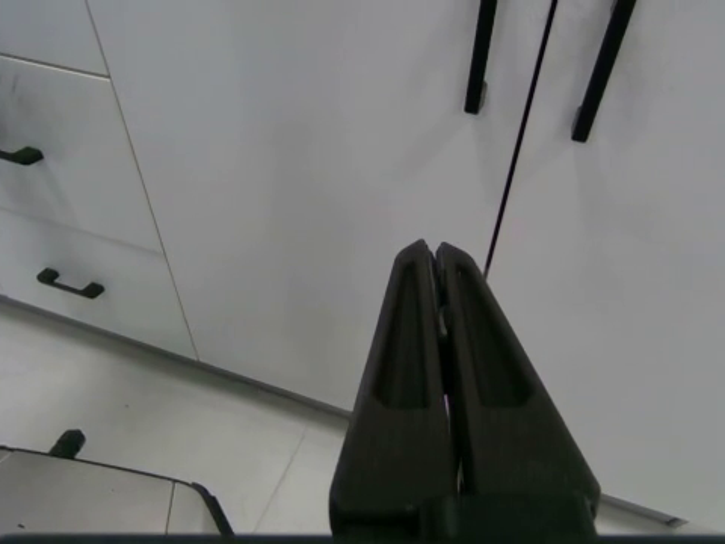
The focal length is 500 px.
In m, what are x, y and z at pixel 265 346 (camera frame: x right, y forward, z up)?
(-0.128, 0.680, -0.102)

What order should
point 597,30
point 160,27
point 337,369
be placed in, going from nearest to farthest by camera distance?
1. point 597,30
2. point 160,27
3. point 337,369

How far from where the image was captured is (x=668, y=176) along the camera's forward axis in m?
0.341

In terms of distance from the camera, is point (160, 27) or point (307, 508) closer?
point (160, 27)

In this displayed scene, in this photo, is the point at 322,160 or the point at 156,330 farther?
the point at 156,330

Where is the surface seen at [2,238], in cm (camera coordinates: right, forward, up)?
(-51.5, 75.5, 4.9)

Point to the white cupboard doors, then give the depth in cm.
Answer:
(706, 302), 39.0 cm

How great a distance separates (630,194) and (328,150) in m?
0.254

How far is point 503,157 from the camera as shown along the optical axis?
38.6 centimetres

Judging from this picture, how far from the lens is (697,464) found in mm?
511

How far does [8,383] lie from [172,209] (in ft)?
1.753

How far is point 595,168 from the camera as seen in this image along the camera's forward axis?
35.8cm

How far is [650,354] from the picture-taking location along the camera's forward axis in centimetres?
44.4

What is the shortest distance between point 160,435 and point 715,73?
32.22 inches

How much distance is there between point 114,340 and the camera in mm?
923

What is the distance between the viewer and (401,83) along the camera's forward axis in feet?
1.267

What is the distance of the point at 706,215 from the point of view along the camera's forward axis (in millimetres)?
347

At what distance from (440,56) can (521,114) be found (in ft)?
0.242
